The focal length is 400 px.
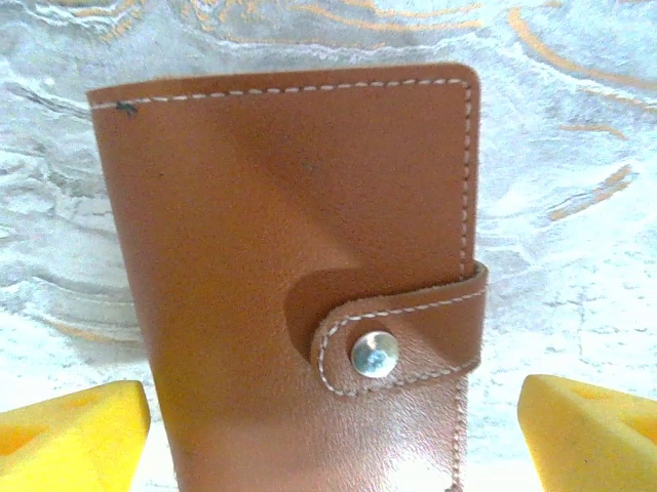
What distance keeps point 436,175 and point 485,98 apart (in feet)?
0.10

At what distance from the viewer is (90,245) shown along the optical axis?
0.318 ft

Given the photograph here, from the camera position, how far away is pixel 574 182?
0.10 metres

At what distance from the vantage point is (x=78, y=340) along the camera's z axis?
10.4cm

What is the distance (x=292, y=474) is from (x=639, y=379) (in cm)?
10.8

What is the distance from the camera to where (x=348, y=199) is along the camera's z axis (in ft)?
0.24

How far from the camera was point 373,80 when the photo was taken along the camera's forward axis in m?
0.07

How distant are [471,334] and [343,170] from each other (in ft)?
0.15

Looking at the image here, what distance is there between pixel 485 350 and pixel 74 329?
0.11 meters

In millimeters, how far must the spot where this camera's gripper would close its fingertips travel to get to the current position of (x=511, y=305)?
55

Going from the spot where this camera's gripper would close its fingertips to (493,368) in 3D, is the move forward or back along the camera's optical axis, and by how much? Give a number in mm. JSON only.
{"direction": "forward", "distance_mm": 23}

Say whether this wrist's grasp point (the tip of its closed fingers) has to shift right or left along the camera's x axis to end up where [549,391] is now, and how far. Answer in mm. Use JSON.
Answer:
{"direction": "right", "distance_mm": 44}

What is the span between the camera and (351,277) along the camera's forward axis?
0.252 ft

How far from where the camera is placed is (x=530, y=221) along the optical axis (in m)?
0.10

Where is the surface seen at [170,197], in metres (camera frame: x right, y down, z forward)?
(-0.027, -0.008, 0.069)

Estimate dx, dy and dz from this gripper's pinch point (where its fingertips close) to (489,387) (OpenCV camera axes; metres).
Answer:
(0.046, 0.006, 0.024)

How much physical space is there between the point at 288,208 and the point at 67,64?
6.0 cm

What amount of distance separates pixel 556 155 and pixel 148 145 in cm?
9.3

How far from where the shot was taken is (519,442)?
0.410 feet

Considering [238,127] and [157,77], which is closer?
[238,127]

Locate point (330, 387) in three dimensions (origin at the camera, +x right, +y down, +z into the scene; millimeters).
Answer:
(0, 28, 80)

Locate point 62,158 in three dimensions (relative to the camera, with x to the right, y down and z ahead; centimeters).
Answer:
(-6.1, -2.0, 9.1)

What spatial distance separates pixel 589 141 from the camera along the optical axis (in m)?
0.10
